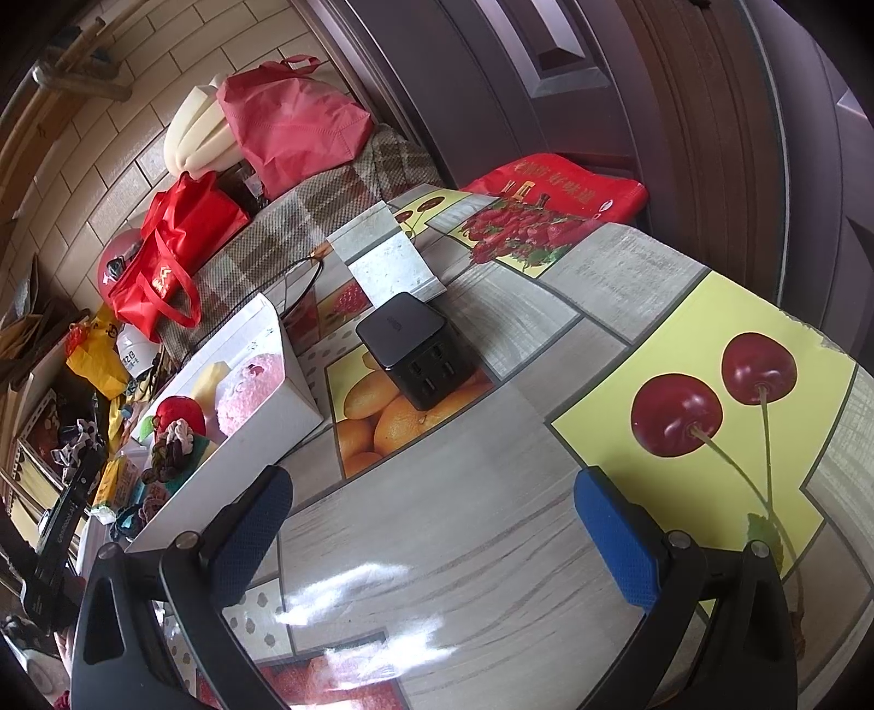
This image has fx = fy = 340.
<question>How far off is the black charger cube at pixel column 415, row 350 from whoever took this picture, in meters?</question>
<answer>0.162 meters</answer>
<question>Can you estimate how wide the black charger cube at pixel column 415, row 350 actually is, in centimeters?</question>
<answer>3.8 centimeters</answer>
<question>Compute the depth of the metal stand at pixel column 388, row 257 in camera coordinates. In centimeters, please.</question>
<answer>26.4 centimeters</answer>
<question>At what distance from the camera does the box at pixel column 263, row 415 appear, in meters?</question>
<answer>0.188 meters</answer>
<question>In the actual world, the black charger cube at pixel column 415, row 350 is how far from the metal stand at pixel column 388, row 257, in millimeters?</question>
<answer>135 millimeters</answer>
